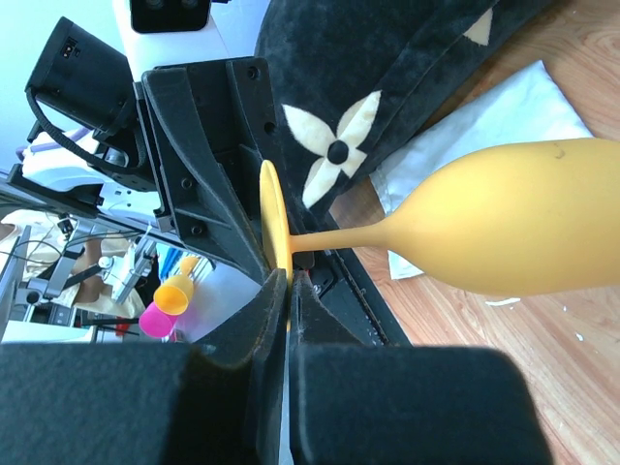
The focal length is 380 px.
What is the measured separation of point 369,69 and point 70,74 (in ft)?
1.014

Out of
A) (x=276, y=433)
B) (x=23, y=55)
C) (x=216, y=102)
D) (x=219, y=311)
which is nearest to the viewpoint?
(x=276, y=433)

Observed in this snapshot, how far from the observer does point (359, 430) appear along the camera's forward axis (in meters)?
0.029

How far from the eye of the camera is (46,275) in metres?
0.857

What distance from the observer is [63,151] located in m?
0.413

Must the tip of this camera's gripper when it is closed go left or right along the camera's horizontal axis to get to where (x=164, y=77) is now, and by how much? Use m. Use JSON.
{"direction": "left", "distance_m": 0.064}

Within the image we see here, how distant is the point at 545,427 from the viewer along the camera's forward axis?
0.313 m

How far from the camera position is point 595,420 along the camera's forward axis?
11.48 inches

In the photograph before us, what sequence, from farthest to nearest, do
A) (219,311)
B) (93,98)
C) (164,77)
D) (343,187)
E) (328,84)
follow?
(219,311), (343,187), (328,84), (93,98), (164,77)

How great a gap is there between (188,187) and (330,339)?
0.157m

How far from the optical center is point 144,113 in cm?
20.7

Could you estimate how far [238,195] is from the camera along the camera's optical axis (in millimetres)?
217

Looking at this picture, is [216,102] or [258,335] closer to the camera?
[258,335]

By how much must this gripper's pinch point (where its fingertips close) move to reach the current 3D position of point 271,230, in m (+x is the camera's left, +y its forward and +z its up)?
(0.009, 0.019, 0.020)

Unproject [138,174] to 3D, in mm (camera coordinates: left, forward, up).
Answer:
(141, 313, 46)

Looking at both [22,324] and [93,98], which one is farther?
[22,324]

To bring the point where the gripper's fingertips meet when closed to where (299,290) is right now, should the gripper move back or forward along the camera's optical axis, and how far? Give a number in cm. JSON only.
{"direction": "back", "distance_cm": 3.1}

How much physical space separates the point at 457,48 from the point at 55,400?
0.488 metres

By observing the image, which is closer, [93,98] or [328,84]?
[93,98]

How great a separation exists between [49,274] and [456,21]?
3.074 ft

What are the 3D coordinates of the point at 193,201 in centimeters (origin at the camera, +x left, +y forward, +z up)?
(6.5, 21.5, 1.7)

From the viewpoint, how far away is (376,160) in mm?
509

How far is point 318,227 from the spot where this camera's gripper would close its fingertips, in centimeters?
39.9

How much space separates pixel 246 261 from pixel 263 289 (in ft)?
0.226

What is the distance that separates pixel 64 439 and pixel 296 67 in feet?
1.613

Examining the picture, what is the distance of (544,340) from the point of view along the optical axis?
336 millimetres

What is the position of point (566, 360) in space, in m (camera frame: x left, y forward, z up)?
(-0.221, 0.318, -0.112)
